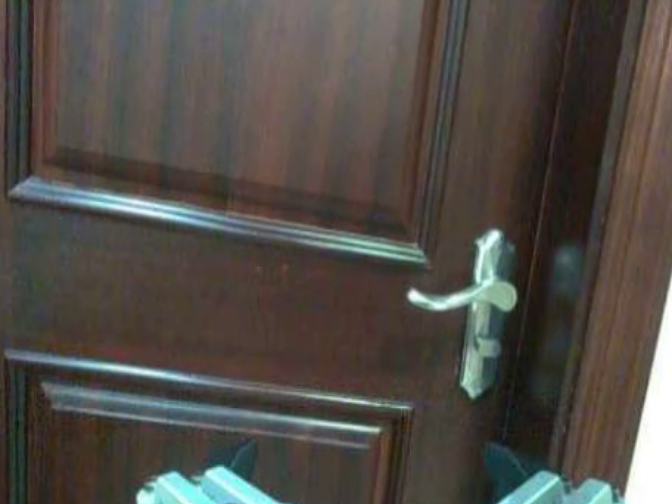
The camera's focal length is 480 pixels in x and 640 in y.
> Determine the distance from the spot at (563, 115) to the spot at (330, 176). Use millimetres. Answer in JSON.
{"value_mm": 245}
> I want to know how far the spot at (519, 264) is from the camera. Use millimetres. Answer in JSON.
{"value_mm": 522}
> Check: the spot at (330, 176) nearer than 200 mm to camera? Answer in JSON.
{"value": false}
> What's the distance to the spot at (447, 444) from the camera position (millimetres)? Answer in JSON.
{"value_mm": 545}
